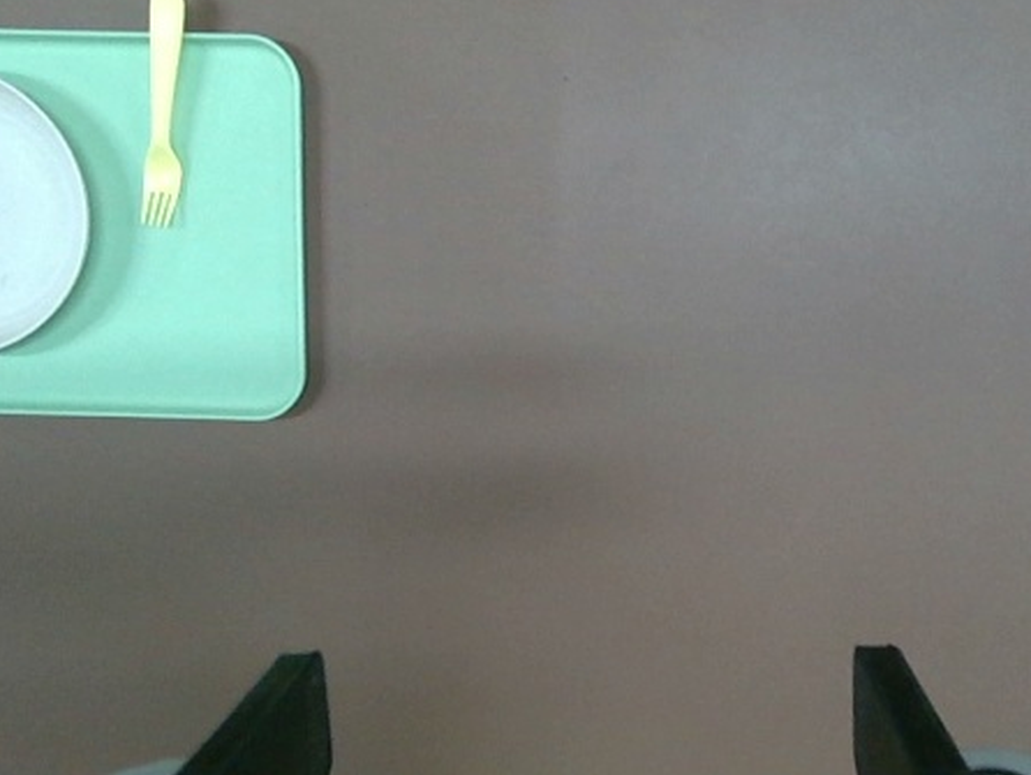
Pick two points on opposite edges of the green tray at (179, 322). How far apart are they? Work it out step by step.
Actual size ≈ 26.6 cm
Edges: (106, 33), (106, 415)
Size in pixels = 415 - 33 = 382 px
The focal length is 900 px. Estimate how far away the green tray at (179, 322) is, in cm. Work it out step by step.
Depth = focal length × actual size / size in pixels = 900 × 26.6 / 382 = 62.7 cm
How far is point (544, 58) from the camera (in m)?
0.607
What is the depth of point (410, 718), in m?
0.659
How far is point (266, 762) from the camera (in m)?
0.125
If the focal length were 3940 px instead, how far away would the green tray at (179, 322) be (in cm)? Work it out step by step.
Depth = focal length × actual size / size in pixels = 3940 × 26.6 / 382 = 274.4 cm
